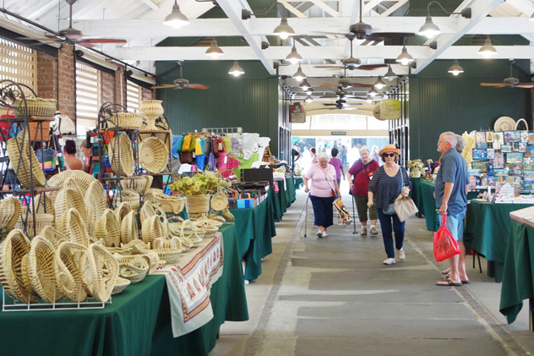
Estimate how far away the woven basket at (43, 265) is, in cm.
219.5
